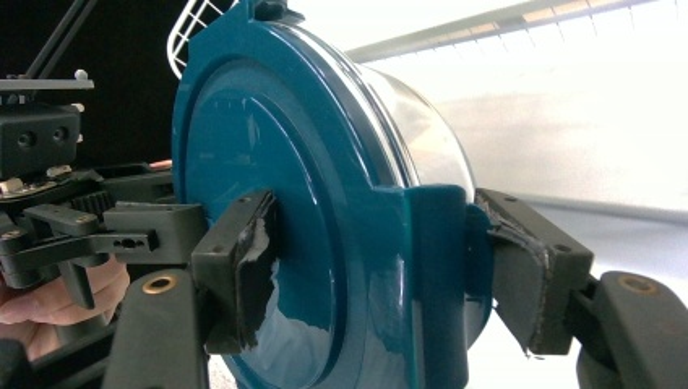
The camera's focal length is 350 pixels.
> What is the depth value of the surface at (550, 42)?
Its depth is about 330 mm.
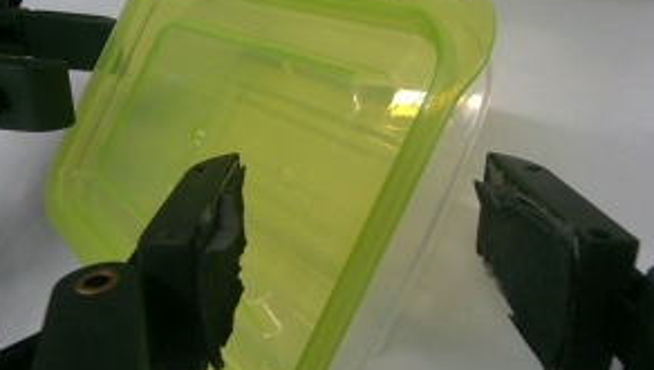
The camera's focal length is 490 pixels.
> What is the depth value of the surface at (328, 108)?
Its depth is about 177 mm.
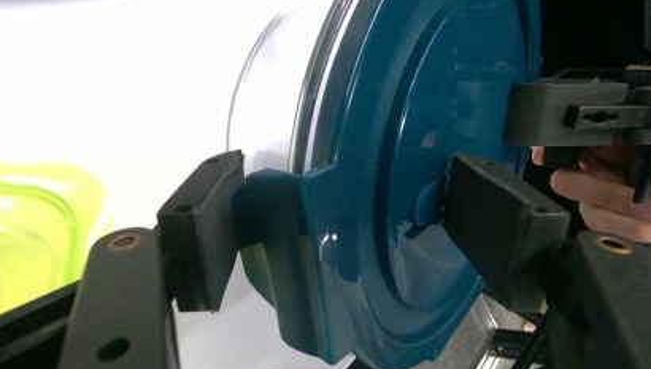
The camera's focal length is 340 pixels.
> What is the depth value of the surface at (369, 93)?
Its depth is about 85 mm.
